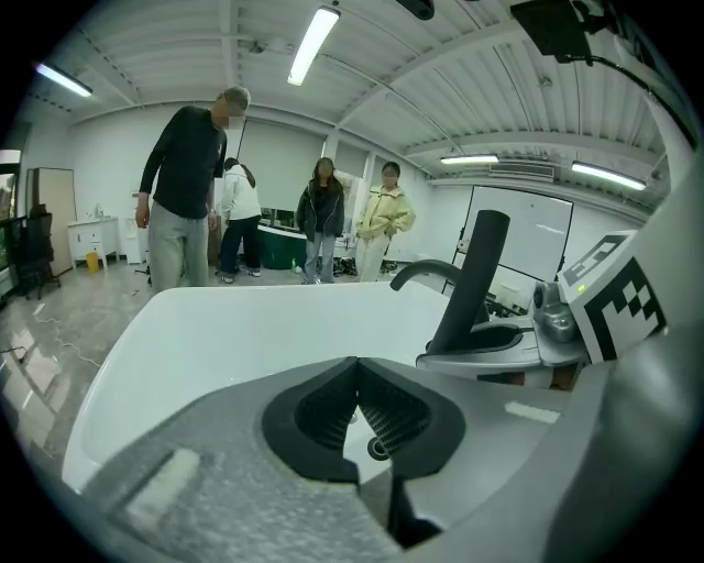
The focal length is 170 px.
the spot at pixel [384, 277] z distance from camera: 2.94 m.
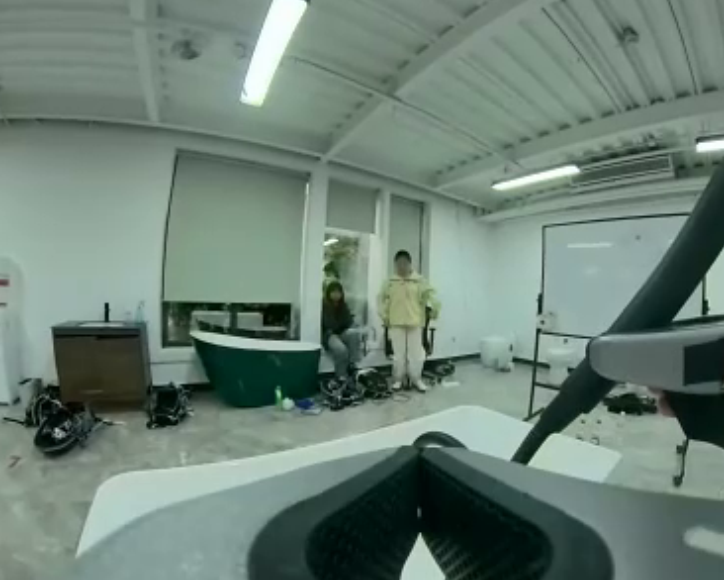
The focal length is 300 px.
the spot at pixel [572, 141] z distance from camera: 2.27 m.
